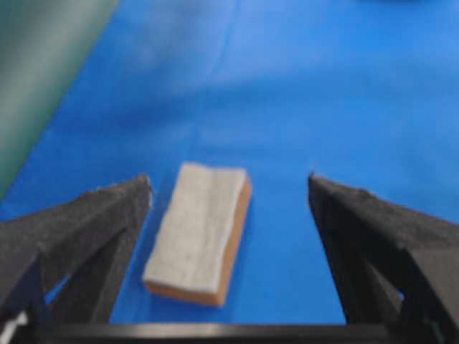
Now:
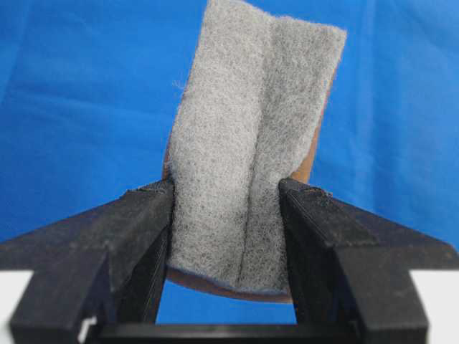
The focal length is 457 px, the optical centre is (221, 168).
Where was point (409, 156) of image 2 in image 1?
out of view
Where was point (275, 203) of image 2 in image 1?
moved
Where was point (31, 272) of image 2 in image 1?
moved
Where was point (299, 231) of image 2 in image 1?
on the gripper
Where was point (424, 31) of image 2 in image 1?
out of view
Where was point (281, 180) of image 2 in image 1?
moved
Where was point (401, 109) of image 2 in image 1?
out of view
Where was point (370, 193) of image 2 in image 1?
out of view
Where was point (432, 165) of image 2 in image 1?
out of view
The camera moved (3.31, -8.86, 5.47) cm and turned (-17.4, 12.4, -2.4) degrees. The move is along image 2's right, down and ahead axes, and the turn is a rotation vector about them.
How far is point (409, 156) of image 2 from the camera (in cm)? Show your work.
Match in image 1: out of view, so can't triangulate
Estimated depth: about 32.7 cm
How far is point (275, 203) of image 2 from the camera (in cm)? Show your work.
Match in image 1: it moved, so can't triangulate
Estimated depth: about 15.0 cm
